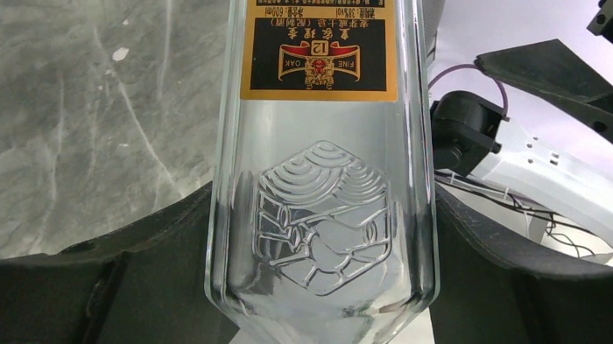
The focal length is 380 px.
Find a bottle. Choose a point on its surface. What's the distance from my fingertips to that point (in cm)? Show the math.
Where the fingertips would meet: pixel (331, 180), depth ≈ 14.9 cm
Bottle: pixel (323, 252), depth ≈ 10.0 cm
Forward = object depth - fingertip depth = 10.0 - 14.9 = -4.9 cm
Right of the fingertips ≈ 0.0 cm
Down from the fingertips ≈ 1.3 cm
Straight-line distance = sqrt(forward^2 + right^2 + down^2) = sqrt((-4.9)^2 + 0.0^2 + 1.3^2) = 5.1 cm
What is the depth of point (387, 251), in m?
0.101
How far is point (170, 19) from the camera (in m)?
0.200
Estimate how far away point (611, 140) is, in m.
0.221
